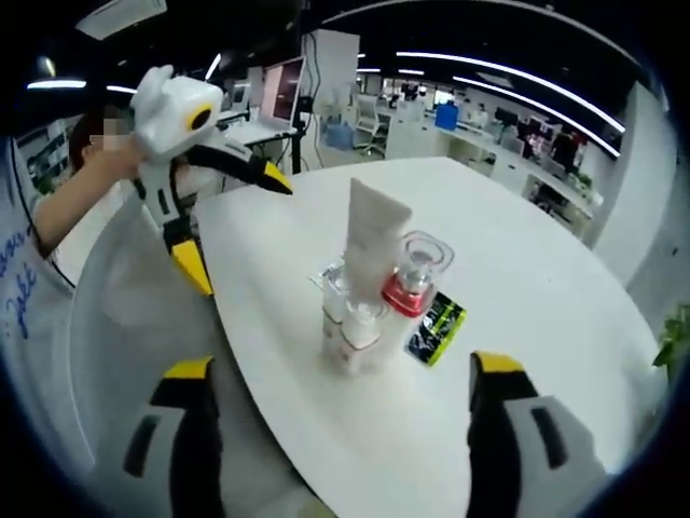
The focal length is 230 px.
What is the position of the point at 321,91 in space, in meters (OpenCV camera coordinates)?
(-0.423, -3.227, 3.534)

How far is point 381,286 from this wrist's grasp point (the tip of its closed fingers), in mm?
65

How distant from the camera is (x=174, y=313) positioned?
27.0 cm

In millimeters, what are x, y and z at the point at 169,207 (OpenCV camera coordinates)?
(-145, -41, 145)

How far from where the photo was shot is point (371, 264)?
0.602 ft

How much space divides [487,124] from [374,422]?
229.23 inches

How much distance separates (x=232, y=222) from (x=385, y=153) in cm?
305.0

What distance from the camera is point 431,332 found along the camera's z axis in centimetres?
27.7

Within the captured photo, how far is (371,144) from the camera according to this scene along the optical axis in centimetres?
327.8

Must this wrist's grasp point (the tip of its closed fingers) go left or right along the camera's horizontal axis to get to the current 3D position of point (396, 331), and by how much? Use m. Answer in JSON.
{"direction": "right", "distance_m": 0.032}

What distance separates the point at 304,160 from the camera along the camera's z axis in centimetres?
203.9

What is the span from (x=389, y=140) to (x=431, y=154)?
711mm

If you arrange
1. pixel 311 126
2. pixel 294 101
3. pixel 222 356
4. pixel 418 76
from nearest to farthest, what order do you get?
pixel 222 356 < pixel 294 101 < pixel 311 126 < pixel 418 76

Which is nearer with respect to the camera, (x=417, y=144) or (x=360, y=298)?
(x=360, y=298)

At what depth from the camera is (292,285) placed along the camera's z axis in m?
0.33

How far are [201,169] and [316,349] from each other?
24.4 cm

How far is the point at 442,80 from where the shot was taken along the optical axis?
3.84 metres

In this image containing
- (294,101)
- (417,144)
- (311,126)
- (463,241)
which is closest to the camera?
(463,241)

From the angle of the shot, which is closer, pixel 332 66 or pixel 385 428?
pixel 385 428

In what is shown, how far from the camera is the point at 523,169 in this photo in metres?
1.54

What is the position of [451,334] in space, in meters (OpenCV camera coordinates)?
(0.149, 0.106, 0.275)

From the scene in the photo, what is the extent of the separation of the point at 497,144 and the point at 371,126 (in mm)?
2016

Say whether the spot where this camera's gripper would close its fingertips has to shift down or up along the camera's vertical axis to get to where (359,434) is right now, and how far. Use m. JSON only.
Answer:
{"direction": "down", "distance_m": 0.126}

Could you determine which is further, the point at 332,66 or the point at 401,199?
the point at 332,66

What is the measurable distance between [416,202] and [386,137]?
3028 mm

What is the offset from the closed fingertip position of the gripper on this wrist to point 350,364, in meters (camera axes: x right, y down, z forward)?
(-0.004, 0.048, 0.075)

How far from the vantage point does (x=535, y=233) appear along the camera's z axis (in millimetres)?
528
